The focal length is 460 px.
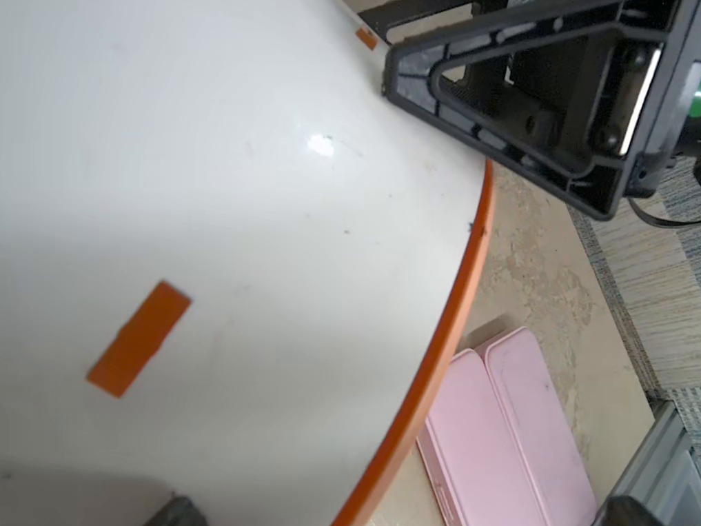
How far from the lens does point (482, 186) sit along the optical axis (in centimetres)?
14.2

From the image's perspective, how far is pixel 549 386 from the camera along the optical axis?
0.481 m

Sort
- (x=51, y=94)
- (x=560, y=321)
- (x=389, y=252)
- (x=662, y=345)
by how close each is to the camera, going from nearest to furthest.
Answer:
(x=51, y=94) < (x=389, y=252) < (x=560, y=321) < (x=662, y=345)

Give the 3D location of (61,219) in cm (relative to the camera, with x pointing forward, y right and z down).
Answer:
(9.6, -5.4, -0.8)

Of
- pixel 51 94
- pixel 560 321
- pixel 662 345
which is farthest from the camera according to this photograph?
pixel 662 345

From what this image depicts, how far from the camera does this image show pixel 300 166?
116mm

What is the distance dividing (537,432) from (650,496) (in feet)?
0.767

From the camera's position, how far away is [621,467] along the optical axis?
21.15 inches

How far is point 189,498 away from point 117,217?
0.053 metres

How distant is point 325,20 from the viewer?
0.138m

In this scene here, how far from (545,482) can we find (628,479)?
7.12 inches

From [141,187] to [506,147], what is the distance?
0.342ft

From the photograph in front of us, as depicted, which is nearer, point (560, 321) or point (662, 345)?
point (560, 321)

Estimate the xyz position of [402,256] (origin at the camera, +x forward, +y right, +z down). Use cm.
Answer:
(12.1, 1.4, -0.2)

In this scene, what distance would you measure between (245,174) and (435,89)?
0.064 metres

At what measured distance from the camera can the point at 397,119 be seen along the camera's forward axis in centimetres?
13.8

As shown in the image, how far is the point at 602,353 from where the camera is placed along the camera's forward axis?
58.7 centimetres

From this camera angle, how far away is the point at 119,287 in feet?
0.319

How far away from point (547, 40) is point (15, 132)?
0.133 m

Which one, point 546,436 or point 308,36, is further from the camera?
point 546,436

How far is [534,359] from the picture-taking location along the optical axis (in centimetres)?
48.1

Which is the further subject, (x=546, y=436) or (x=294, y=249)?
(x=546, y=436)

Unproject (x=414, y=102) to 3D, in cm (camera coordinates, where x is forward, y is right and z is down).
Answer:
(13.8, 2.0, -4.5)
